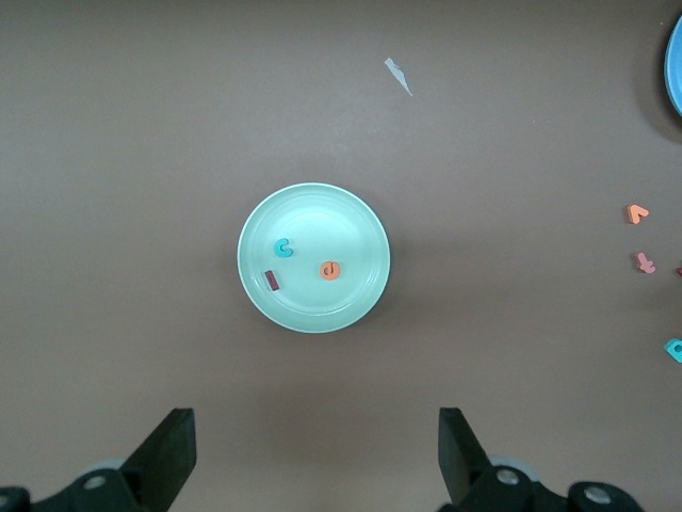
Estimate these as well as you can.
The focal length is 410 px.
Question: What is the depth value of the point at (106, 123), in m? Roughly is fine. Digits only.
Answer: 0.53

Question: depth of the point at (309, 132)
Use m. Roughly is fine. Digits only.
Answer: 0.53

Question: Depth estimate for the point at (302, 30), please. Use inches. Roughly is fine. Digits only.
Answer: 20

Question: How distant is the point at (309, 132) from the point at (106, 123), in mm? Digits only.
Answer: 264

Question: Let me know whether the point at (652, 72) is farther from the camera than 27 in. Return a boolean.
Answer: False

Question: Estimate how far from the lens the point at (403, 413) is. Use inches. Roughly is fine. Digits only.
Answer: 24

